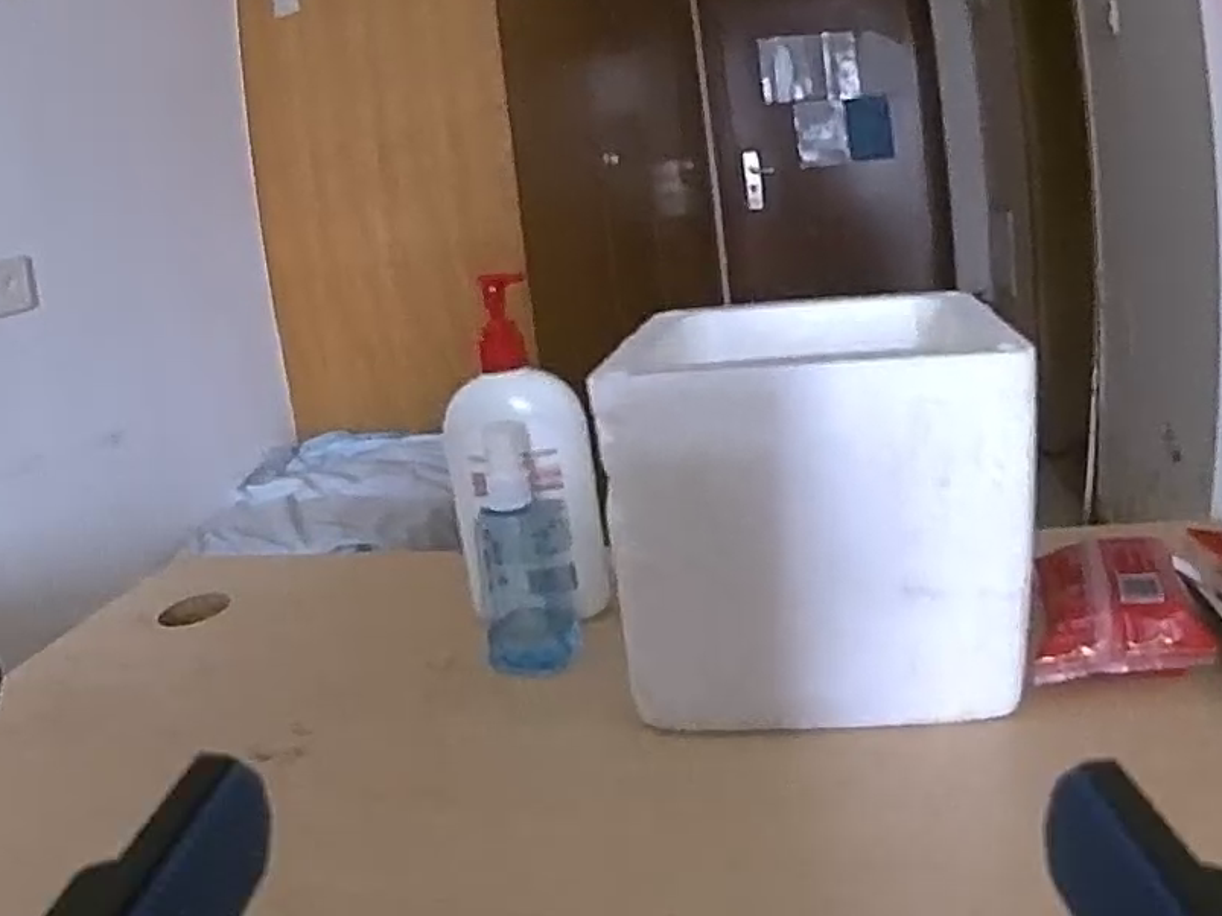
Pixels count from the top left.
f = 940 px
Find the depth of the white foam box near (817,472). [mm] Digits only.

347

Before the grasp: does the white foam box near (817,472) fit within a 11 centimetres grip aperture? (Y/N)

N

